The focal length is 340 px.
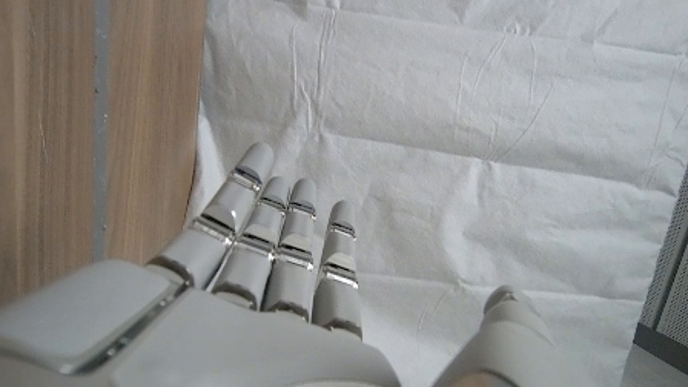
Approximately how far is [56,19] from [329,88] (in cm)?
38.0

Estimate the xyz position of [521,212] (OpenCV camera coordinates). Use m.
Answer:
(0.337, 0.036, 0.641)

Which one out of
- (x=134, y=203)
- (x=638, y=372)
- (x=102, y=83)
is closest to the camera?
(x=102, y=83)

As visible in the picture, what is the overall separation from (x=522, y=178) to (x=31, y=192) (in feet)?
2.214

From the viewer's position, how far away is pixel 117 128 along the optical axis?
350 mm

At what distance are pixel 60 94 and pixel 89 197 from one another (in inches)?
3.55

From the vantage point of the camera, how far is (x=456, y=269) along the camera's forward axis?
63.9 cm

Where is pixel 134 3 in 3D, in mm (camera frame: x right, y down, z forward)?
(-203, -168, 357)

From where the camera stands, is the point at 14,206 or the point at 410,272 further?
the point at 410,272

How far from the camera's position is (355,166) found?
1.996 feet

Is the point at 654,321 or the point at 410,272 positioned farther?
the point at 654,321

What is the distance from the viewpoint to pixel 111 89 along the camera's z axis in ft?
1.087

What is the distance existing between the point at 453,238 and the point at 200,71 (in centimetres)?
51.1

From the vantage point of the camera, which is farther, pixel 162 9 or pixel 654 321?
pixel 654 321

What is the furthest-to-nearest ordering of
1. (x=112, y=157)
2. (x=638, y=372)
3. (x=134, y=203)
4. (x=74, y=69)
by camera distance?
(x=638, y=372)
(x=134, y=203)
(x=112, y=157)
(x=74, y=69)

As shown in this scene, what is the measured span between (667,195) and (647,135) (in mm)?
122

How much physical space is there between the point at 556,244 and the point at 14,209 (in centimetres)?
76.7

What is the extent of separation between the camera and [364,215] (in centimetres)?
62.5

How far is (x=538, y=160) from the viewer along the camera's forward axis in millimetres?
629

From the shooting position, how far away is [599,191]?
2.111ft

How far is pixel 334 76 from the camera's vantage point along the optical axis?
59.0cm

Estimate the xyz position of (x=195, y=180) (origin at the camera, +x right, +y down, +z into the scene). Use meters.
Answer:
(-0.250, -0.018, 0.587)

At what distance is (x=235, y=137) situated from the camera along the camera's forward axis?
59.6cm
